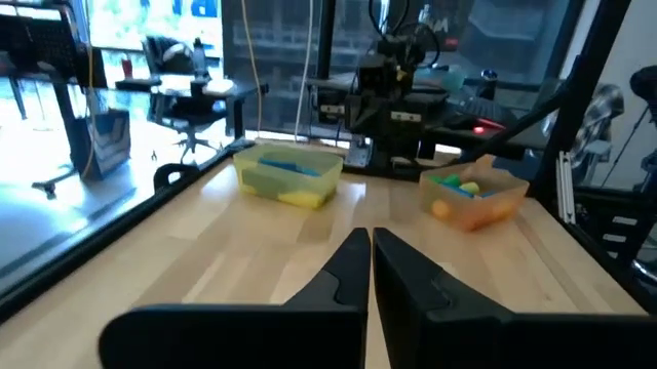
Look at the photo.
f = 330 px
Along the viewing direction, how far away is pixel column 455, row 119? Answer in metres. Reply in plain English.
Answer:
1.00 m or so.
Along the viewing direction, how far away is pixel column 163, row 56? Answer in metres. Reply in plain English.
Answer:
2.77 m or so.
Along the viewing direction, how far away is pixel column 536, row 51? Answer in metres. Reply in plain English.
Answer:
3.12 m or so.
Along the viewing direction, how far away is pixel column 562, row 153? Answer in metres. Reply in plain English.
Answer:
0.67 m or so.
